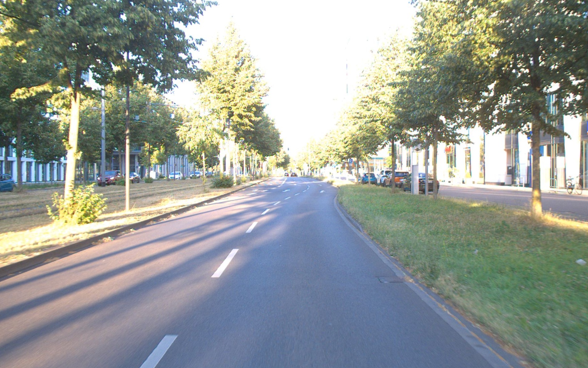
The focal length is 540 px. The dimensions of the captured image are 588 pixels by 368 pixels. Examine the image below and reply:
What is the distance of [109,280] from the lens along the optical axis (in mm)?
7708

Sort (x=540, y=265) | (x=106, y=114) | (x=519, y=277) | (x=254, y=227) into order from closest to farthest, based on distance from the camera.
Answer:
(x=519, y=277) < (x=540, y=265) < (x=254, y=227) < (x=106, y=114)

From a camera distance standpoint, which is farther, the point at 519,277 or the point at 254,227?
the point at 254,227

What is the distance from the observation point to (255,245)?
11.8 metres

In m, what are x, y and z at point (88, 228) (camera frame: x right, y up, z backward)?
(-4.81, -1.00, -12.85)

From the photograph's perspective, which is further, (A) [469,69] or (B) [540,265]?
(A) [469,69]

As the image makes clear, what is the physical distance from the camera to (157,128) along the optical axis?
62.5 m

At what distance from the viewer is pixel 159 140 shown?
73.0 meters

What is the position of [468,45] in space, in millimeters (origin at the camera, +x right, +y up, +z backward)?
(4202, 3172, -12898)

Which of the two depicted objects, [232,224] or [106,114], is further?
[106,114]

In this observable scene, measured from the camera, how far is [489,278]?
7.22 meters

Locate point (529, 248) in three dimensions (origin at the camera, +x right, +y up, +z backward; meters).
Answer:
(4.42, -1.15, -10.08)

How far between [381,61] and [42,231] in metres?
24.8

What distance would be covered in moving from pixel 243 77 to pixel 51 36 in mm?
29558

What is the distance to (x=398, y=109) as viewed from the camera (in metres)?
25.4

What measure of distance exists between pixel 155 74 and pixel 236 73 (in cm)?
2601

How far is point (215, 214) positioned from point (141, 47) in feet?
23.4

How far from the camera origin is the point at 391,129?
31306 millimetres

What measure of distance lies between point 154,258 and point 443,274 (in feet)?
16.8

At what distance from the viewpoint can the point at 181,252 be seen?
10618 mm

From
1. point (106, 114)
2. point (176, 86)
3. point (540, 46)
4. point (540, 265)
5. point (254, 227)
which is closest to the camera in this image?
point (540, 265)

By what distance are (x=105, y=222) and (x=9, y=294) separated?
23.9 feet

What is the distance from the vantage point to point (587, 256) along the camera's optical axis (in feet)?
28.7
